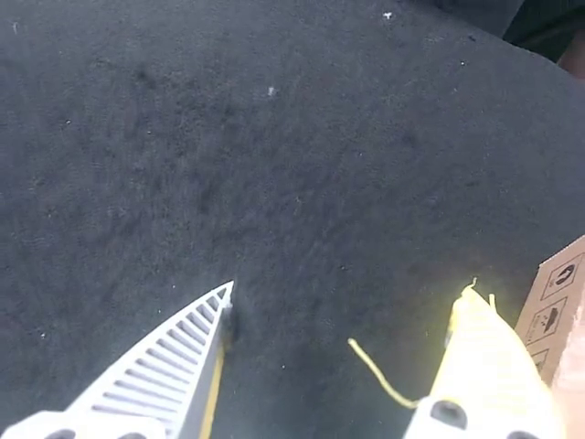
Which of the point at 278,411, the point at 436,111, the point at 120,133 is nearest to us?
the point at 278,411

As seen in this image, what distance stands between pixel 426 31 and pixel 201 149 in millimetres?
238

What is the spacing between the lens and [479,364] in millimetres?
90

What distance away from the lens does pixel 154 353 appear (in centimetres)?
9.5

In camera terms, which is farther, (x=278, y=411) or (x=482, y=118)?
(x=482, y=118)

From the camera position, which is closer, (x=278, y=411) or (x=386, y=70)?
(x=278, y=411)

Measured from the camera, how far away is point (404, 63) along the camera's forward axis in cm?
33.2

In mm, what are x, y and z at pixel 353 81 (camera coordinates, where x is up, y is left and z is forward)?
(98, -52, 310)

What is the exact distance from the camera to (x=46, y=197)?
0.713 ft

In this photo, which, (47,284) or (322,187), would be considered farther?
(322,187)

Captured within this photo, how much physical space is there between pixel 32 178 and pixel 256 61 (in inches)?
6.54

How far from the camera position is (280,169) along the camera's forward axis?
254mm

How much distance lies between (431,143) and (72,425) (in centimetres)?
27.3

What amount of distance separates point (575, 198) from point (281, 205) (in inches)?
8.13

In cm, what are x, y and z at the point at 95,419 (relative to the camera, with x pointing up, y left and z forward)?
(-3.7, 3.3, 7.4)

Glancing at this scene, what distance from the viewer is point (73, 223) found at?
21.3cm

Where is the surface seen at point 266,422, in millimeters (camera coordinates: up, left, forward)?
(-90, 7, 180)

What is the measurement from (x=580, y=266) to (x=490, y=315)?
121 mm

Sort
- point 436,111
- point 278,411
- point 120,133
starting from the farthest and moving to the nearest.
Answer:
point 436,111 → point 120,133 → point 278,411

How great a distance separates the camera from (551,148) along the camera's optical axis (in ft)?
1.016

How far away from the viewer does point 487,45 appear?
36.8 centimetres

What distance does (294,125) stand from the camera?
27.5 cm

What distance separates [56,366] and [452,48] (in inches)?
14.30
